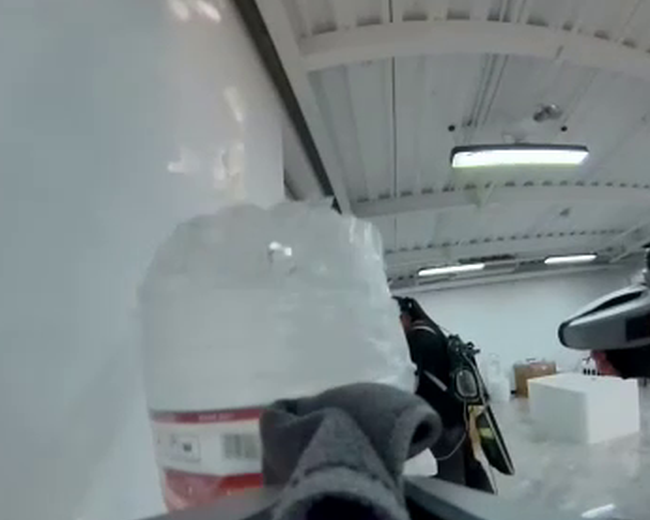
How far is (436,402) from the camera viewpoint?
1.30 meters

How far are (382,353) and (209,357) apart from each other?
13.1cm

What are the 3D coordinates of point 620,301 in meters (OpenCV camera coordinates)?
(0.260, 0.019, 0.174)

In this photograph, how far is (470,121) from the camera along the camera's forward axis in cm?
204.1

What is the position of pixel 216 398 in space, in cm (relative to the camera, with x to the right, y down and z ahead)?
(-7.4, 8.8, 16.8)

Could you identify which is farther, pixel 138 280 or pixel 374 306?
pixel 138 280

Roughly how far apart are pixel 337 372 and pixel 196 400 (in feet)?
0.33

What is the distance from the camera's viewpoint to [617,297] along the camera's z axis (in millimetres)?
180

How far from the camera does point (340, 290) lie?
0.22 meters

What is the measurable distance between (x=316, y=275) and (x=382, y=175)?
2.67 m

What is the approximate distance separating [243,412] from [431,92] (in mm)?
2204

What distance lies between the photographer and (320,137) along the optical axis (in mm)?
1962

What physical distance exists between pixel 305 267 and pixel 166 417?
0.503ft

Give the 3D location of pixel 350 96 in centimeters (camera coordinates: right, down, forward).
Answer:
(14.3, -109.0, 185.2)

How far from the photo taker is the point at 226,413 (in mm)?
164

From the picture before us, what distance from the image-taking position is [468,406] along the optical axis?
1.26 metres

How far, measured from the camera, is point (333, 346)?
0.639 ft

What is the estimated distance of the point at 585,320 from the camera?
173 millimetres

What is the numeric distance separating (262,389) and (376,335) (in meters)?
0.10

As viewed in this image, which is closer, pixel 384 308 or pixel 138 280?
pixel 384 308

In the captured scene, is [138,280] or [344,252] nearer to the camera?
[344,252]
